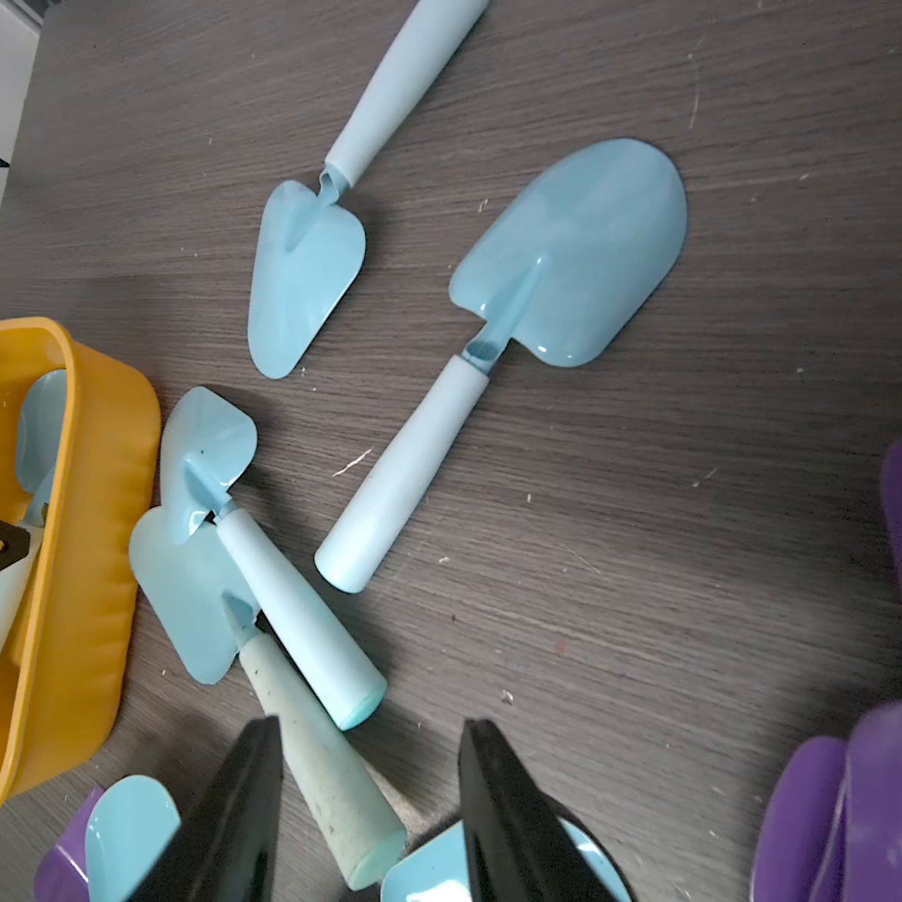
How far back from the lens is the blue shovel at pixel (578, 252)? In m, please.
about 0.182m
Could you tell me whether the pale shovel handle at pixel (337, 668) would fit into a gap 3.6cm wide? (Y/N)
Y
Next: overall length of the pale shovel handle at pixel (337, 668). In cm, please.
about 10.3cm
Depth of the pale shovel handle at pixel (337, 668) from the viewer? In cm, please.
about 20.3cm
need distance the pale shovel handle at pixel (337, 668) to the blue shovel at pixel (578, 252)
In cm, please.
about 17.4cm
